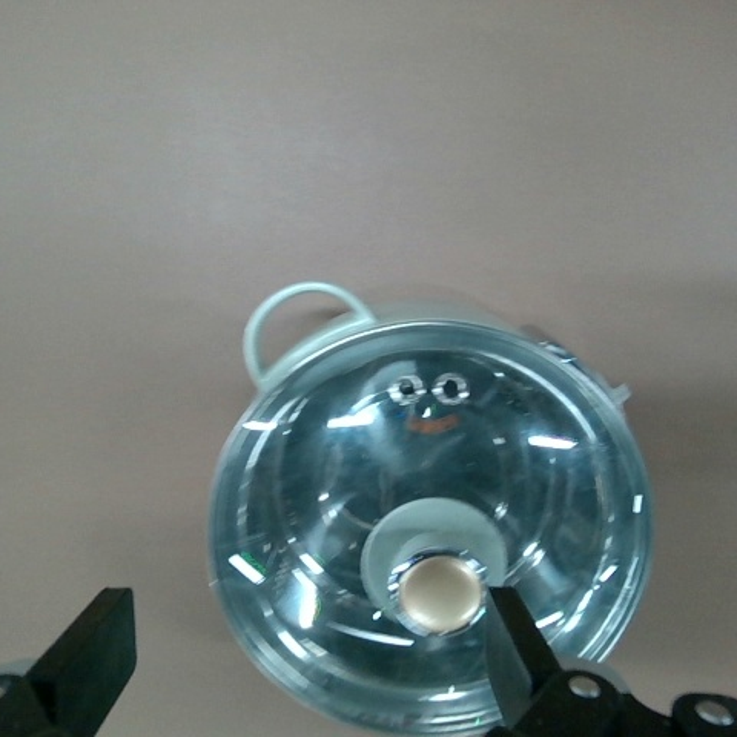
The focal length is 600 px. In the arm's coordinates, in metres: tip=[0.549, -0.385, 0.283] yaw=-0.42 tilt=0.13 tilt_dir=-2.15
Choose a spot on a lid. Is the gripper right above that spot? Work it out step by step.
Lid: pixel (430, 461)
Going straight down, the gripper lands at: (341, 380)
Error right in the picture: about 0.060 m
Error up in the picture: about -0.046 m
Picture right, in the arm's axes = (cos(yaw), sin(yaw)) = (cos(-0.42), sin(-0.42)) = (0.913, -0.408)
Picture up, in the arm's axes = (-sin(yaw), cos(yaw)) = (0.408, 0.913)
Move = error right * picture right + error up * picture up = 0.060 * (0.913, -0.408) + (-0.046) * (0.408, 0.913) = (0.036, -0.066) m
Target = tip + move = (0.549, -0.385) + (0.036, -0.066) = (0.585, -0.451) m
Distance to move = sqrt(0.036^2 + (-0.066)^2) = 0.075 m
Lined up (within 0.02 m)? 0.075 >= 0.02, so no
